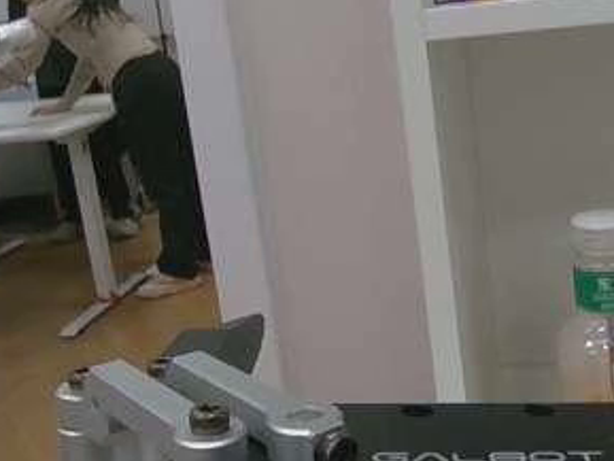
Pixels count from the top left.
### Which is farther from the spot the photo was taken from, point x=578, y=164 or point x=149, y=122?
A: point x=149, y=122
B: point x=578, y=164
A

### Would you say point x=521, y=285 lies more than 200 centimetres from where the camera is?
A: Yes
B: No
B

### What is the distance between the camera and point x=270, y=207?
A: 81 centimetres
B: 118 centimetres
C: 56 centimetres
A

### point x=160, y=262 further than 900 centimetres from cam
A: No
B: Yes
A

